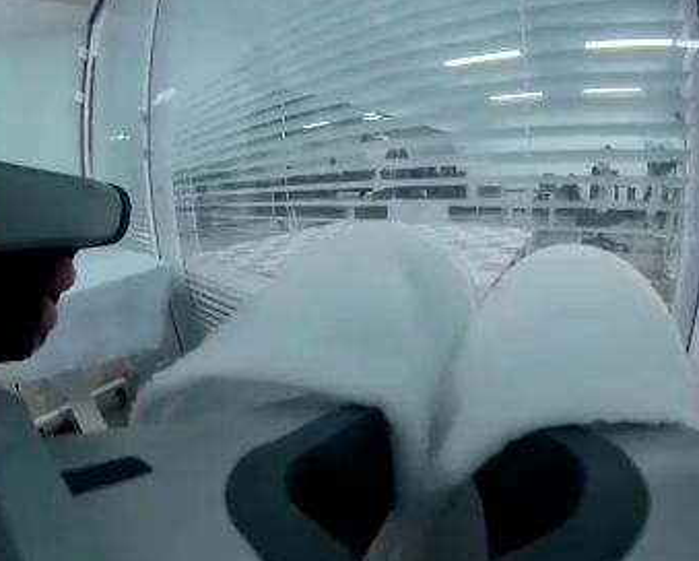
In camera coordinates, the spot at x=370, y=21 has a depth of 290 mm.
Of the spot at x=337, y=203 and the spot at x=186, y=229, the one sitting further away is the spot at x=186, y=229.
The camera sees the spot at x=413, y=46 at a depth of 268 mm.
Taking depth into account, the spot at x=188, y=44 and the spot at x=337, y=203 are 549 mm apart.
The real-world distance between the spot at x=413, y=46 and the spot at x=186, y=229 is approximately 651 mm.
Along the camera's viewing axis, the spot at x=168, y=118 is 671 mm out.
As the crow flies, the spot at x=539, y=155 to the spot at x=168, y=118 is 801 mm.
